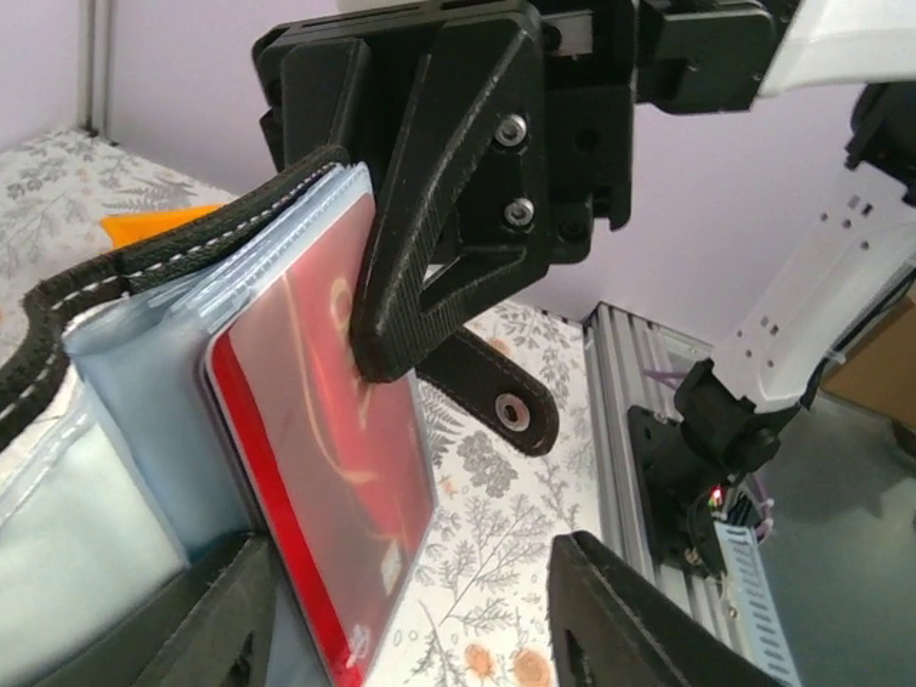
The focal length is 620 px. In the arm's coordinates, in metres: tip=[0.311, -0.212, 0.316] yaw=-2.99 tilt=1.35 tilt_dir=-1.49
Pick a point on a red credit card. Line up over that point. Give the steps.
Red credit card: at (325, 428)
Where the gripper would land: (363, 653)
Error right in the image: about -0.017 m
Error up in the image: about 0.019 m
Image right, in the arm's axes = (cos(yaw), sin(yaw)) = (cos(-2.99), sin(-2.99)) = (-0.989, -0.151)
Image up, in the arm's axes = (-sin(yaw), cos(yaw)) = (0.151, -0.989)
Move = error right * image right + error up * image up = -0.017 * (-0.989, -0.151) + 0.019 * (0.151, -0.989) = (0.020, -0.016) m
New position = tip + move = (0.311, -0.212) + (0.020, -0.016) = (0.331, -0.228) m
Length of the move = sqrt(0.020^2 + (-0.016)^2) = 0.026 m
Lined up before moving (within 0.02 m)? 0.026 >= 0.02, so no
